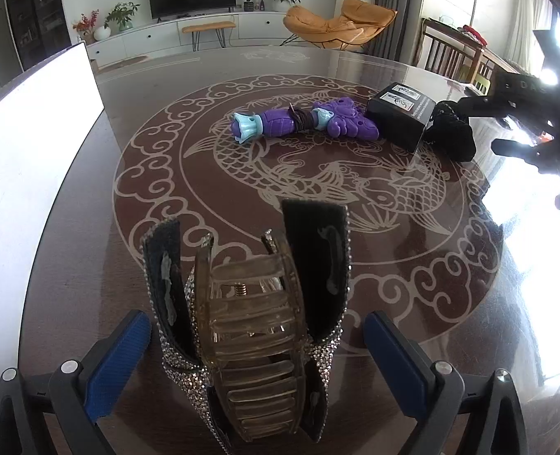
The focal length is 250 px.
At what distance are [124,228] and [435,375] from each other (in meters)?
0.185

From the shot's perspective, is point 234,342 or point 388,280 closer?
point 234,342

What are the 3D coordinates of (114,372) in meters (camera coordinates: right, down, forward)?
(-0.059, 0.053, 0.067)

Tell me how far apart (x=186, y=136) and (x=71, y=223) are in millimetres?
126

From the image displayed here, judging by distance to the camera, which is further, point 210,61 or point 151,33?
point 151,33

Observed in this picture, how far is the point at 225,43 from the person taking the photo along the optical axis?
2.096 meters

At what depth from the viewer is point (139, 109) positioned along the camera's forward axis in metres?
0.250

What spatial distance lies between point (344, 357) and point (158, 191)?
16.1cm

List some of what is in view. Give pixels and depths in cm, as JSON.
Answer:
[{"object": "table", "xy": [97, 185], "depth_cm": 17.0}]

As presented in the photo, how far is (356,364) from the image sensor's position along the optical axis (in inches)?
4.36

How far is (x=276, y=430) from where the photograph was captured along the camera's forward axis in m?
0.072

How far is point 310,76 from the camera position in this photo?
1.067 feet

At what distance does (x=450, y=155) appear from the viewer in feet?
0.766

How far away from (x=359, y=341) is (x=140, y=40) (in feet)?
10.037

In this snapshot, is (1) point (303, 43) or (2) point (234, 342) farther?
(1) point (303, 43)

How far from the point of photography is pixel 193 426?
0.086 m

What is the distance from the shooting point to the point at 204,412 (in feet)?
0.216

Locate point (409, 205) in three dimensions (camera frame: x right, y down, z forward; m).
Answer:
(0.102, -0.018, 0.180)
